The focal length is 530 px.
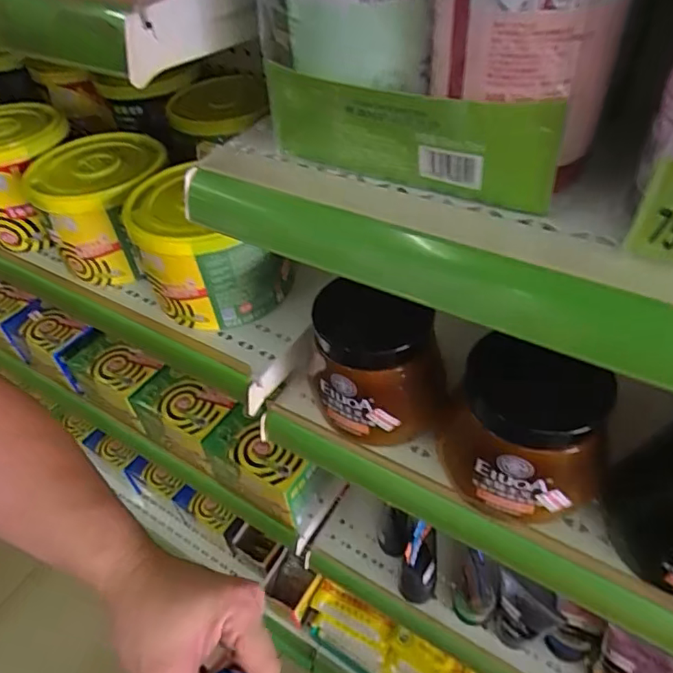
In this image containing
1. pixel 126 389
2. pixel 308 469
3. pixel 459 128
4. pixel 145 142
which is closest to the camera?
pixel 459 128

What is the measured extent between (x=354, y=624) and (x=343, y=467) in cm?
58.8

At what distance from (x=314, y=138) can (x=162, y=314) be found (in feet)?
0.978

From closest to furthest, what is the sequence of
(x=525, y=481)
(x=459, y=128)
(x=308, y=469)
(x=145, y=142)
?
(x=459, y=128) < (x=525, y=481) < (x=145, y=142) < (x=308, y=469)

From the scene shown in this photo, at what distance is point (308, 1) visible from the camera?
0.239 m

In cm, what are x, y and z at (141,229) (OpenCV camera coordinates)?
(-16.1, -8.8, 43.9)

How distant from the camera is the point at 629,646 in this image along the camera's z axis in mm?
499

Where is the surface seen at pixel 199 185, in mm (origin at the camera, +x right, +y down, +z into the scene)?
(-80, -89, 311)

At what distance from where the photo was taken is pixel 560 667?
59.4 centimetres

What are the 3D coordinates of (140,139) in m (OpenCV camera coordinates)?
(-0.205, -0.206, 0.555)

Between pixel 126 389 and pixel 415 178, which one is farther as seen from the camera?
pixel 126 389

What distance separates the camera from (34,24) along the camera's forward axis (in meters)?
0.283

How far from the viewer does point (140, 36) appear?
25.6cm

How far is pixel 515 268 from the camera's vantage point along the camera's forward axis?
0.753ft

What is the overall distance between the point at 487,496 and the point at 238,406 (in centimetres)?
40.1

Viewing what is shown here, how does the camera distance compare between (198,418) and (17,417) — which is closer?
(17,417)

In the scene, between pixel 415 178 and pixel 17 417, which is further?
pixel 17 417

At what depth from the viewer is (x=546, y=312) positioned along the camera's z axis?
227mm

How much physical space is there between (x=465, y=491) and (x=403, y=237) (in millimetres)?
223

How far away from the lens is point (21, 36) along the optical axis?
28.9 centimetres

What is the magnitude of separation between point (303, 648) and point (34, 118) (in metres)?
0.920

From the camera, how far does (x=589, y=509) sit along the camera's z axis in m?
0.392

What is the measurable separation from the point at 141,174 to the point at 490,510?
42.9cm
